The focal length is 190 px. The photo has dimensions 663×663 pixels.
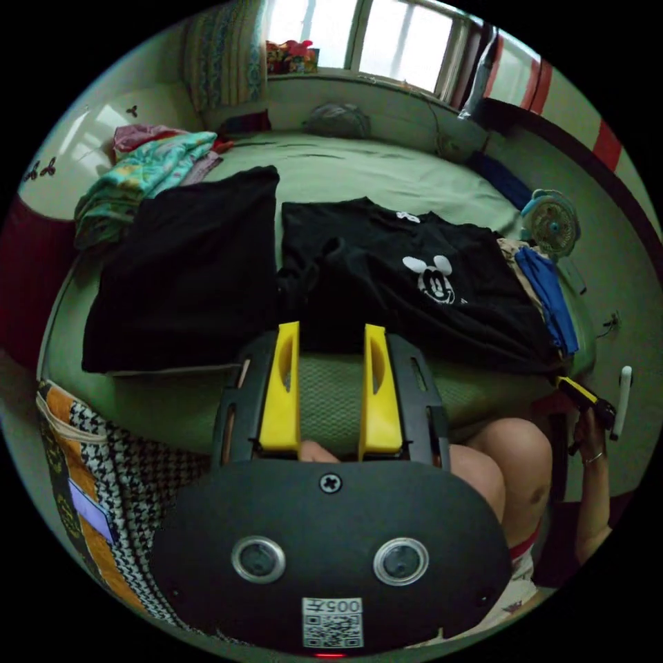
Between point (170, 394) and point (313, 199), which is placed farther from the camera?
point (313, 199)

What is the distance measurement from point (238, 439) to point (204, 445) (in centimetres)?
20.5

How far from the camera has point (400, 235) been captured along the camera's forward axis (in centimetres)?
32.0

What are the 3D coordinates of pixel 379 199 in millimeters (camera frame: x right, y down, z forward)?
(103, -315, 369)

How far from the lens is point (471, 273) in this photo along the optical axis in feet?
0.999

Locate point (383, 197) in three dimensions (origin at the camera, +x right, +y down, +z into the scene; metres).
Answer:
(0.116, -0.329, 0.377)

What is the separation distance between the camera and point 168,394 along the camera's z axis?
181mm

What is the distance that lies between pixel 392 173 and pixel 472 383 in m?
0.643

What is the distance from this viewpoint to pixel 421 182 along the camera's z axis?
47.5cm

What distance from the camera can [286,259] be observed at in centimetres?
25.8

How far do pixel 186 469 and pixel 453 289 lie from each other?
22.31 inches

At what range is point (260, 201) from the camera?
210mm

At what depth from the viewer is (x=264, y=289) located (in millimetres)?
205

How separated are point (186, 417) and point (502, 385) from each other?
0.450 meters

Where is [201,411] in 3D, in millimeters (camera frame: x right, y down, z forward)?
(-158, 87, 188)

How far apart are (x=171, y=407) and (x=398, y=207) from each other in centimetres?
54.5

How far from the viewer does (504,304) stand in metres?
0.287

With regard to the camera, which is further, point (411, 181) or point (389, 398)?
point (411, 181)

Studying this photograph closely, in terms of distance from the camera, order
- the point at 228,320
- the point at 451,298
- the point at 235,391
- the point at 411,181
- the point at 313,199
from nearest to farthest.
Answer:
the point at 235,391 < the point at 228,320 < the point at 451,298 < the point at 313,199 < the point at 411,181

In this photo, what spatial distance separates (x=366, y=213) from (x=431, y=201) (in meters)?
0.247

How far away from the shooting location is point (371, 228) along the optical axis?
31.5 cm

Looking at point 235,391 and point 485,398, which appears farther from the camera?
point 485,398

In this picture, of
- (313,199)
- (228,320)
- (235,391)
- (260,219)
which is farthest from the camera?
(313,199)
